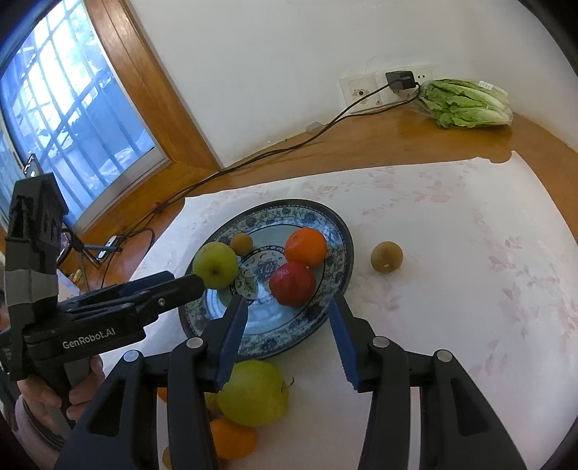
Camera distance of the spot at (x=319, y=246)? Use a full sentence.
In camera coordinates, the spot at (x=319, y=246) has a depth of 0.171 m.
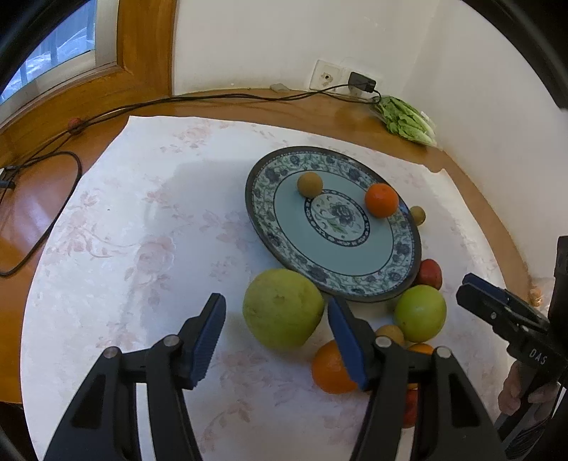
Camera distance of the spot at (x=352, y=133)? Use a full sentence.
In camera coordinates, the spot at (x=352, y=133) has a depth of 0.342 m.
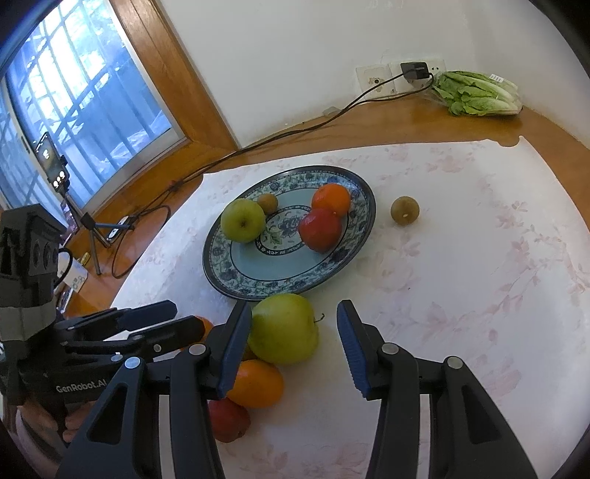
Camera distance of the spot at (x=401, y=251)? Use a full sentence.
In camera coordinates, the spot at (x=401, y=251) has a depth of 0.163 m.
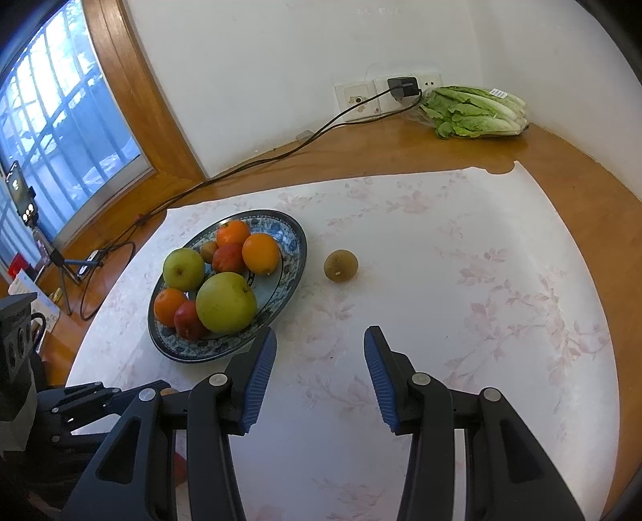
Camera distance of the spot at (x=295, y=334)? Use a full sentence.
In camera coordinates, the spot at (x=295, y=334) has a depth of 0.170 m.
